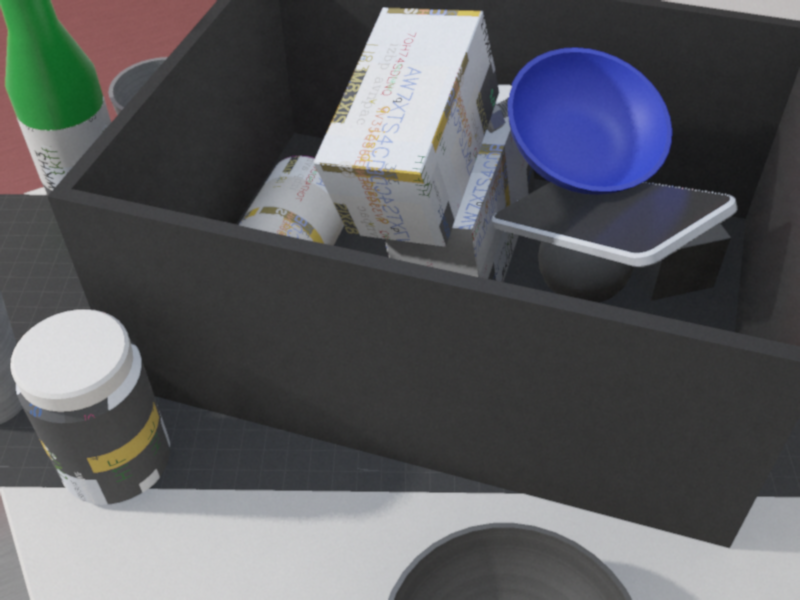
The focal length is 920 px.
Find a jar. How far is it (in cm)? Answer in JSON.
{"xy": [91, 406], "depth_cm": 49.6}
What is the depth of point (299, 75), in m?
0.760
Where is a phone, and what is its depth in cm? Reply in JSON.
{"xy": [617, 220], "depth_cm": 53.9}
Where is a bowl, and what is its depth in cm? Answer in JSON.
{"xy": [588, 121], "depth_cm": 61.2}
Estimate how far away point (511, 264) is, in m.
0.695
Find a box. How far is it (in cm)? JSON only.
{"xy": [411, 125], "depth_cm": 53.1}
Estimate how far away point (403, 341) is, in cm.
49.4
